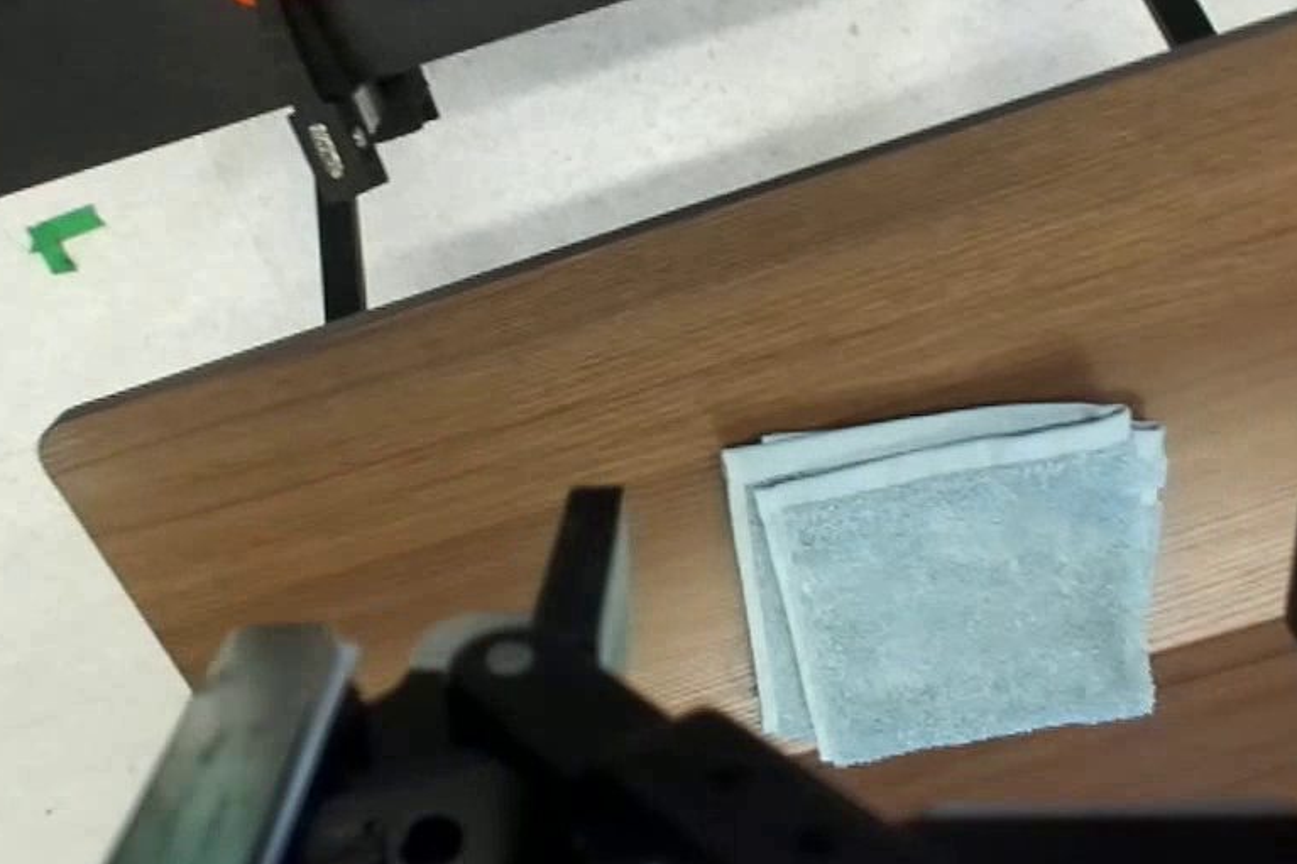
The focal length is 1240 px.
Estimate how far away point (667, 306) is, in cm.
51.1
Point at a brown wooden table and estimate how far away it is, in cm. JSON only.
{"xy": [1284, 190], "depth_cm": 50.6}
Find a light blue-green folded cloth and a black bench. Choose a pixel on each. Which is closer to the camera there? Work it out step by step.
Light blue-green folded cloth: at (973, 596), depth ≈ 56.4 cm
Black bench: at (66, 2), depth ≈ 43.7 cm
Compare the depths: 43.7 < 56.4
Answer: black bench
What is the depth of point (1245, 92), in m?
0.488
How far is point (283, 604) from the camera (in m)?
0.563
